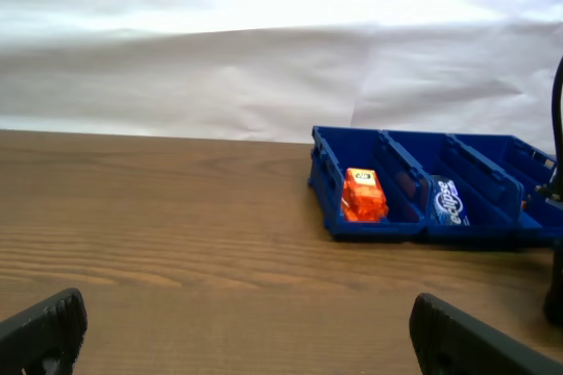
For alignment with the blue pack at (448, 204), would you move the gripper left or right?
right
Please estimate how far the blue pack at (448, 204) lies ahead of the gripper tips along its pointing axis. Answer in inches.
11.6 inches
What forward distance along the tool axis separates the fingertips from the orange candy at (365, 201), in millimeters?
284 millimeters
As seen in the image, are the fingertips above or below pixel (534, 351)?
above
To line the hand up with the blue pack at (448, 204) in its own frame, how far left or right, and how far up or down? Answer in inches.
9.0 inches right / 4.8 inches down
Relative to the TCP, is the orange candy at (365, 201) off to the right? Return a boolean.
true
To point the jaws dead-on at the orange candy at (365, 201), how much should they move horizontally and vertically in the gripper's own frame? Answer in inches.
5.0 inches right / 4.6 inches down
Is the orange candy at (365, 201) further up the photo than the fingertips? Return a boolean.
true
